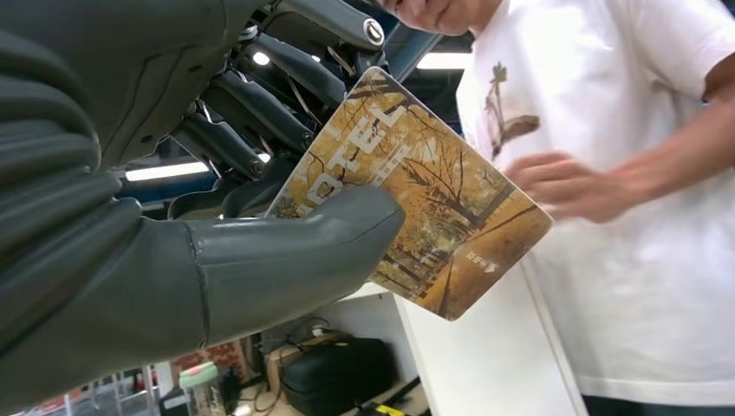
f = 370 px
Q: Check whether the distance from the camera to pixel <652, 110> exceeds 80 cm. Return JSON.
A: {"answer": false}
